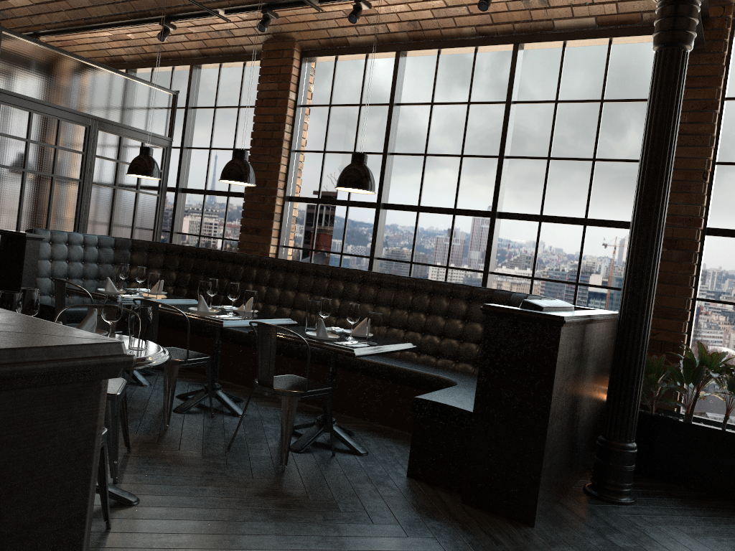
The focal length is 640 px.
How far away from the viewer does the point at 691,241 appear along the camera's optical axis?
4872 mm

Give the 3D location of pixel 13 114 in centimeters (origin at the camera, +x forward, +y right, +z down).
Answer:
(626, -348, -158)

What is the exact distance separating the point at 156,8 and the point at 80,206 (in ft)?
7.40

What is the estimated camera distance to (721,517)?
3.97 metres

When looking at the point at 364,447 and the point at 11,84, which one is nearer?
the point at 364,447

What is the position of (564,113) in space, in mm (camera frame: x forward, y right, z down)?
(5610, 1736, -1426)

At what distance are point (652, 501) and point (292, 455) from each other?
235 cm

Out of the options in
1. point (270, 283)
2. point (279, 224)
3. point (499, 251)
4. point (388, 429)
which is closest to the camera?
point (388, 429)

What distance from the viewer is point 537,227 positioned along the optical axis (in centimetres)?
569

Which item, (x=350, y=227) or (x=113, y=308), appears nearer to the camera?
(x=113, y=308)

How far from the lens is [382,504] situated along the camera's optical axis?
348 centimetres

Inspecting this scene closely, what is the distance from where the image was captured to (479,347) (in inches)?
206

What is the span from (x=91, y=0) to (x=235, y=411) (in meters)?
4.67

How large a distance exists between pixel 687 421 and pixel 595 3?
133 inches

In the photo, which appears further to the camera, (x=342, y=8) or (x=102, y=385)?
(x=342, y=8)

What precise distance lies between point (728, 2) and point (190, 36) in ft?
18.3

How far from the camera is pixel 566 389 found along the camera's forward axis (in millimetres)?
3690

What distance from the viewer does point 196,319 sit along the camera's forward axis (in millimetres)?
4588

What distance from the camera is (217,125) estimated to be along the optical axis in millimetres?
7758

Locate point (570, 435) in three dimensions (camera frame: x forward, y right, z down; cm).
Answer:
(393, 125, 99)

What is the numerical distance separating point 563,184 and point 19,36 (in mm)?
5365

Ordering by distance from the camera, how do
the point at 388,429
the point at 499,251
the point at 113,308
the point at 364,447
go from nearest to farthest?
the point at 113,308 → the point at 364,447 → the point at 388,429 → the point at 499,251

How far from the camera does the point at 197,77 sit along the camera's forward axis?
796 centimetres
